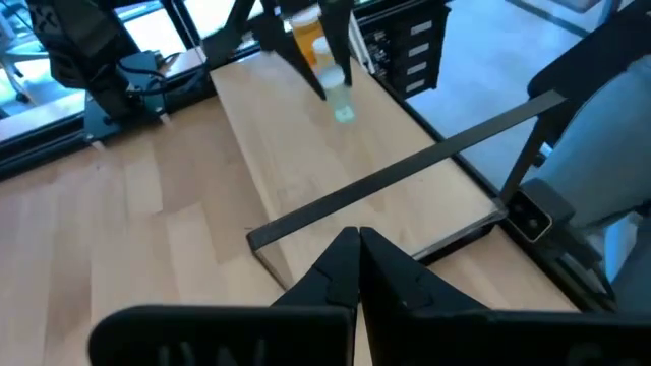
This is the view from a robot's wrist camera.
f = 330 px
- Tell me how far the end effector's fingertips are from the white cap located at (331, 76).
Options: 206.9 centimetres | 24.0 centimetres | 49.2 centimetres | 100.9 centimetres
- 24.0 centimetres
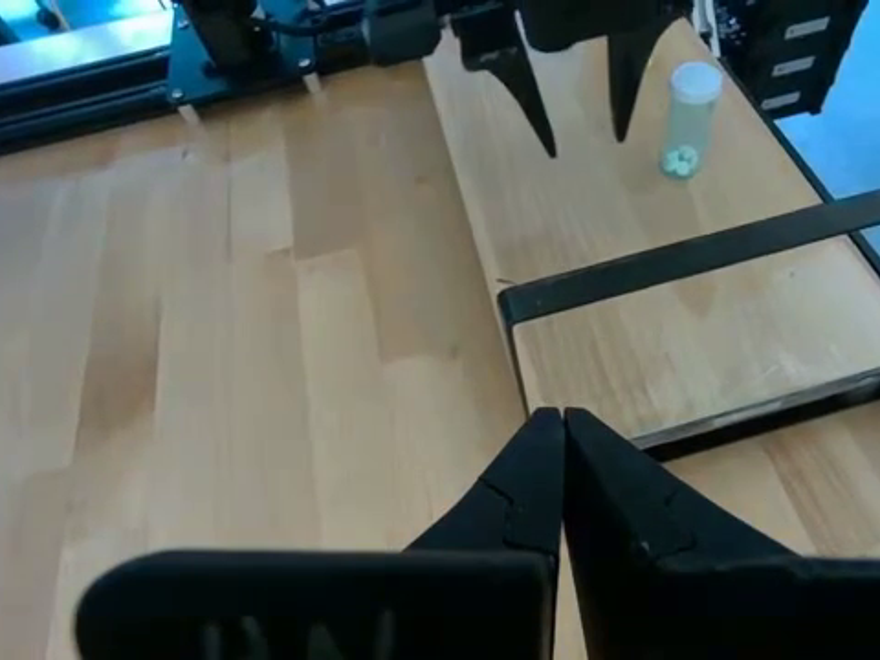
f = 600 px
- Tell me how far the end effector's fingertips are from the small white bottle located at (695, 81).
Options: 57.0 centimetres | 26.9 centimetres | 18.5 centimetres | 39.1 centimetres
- 26.9 centimetres
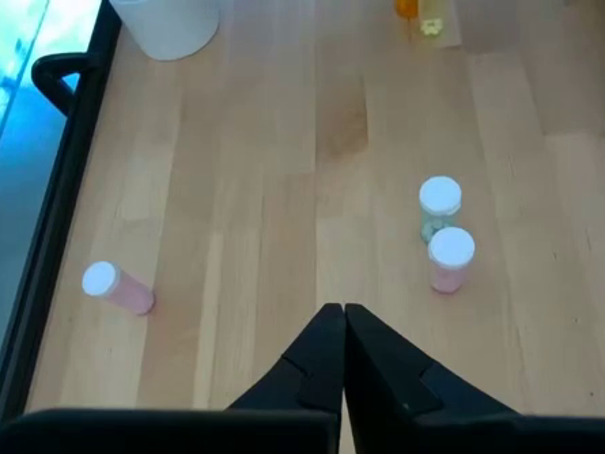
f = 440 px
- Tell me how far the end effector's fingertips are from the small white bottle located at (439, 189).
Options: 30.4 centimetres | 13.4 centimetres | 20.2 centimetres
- 20.2 centimetres
